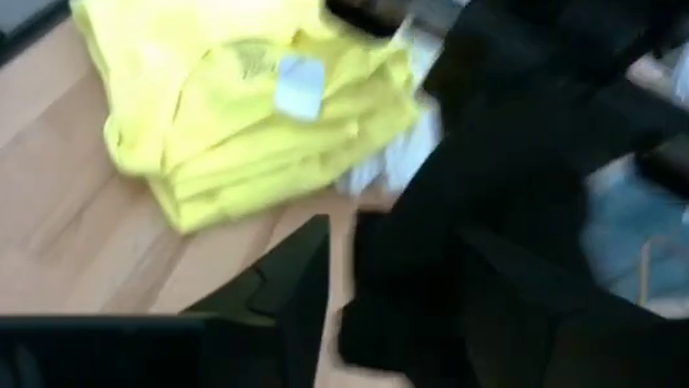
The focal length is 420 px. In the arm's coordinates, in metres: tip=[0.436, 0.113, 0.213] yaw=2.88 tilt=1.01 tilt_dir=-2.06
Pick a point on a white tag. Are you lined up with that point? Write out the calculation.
White tag: pixel (300, 86)
Going straight down, the gripper lands at: (382, 229)
Offset right in the picture ≈ 0.000 m
Offset up in the picture ≈ 0.167 m
Picture right, in the arm's axes = (cos(yaw), sin(yaw)) = (cos(2.88), sin(2.88)) = (-0.966, 0.259)
Picture up, in the arm's axes = (-sin(yaw), cos(yaw)) = (-0.259, -0.966)
Move = offset right × picture right + offset up × picture up = 0.000 × (-0.966, 0.259) + 0.167 × (-0.259, -0.966) = (-0.043, -0.161) m
New position = tip + move = (0.436, 0.113) + (-0.043, -0.161) = (0.393, -0.048) m
Length of the move = √((-0.043)² + (-0.161)²) = 0.167 m
Lined up (within 0.02 m)? 0.167 ≥ 0.02, so no
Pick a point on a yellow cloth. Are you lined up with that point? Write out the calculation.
Yellow cloth: pixel (189, 39)
Going straight down, the gripper lands at: (382, 229)
Offset right in the picture ≈ -0.085 m
Offset up in the picture ≈ 0.211 m
Picture right, in the arm's axes = (cos(yaw), sin(yaw)) = (cos(2.88), sin(2.88)) = (-0.966, 0.259)
Picture up, in the arm's axes = (-sin(yaw), cos(yaw)) = (-0.259, -0.966)
Move = offset right × picture right + offset up × picture up = -0.085 × (-0.966, 0.259) + 0.211 × (-0.259, -0.966) = (0.027, -0.226) m
New position = tip + move = (0.436, 0.113) + (0.027, -0.226) = (0.463, -0.113) m
Length of the move = √(0.027² + (-0.226)²) = 0.228 m
Lined up (within 0.02 m)? 0.228 ≥ 0.02, so no
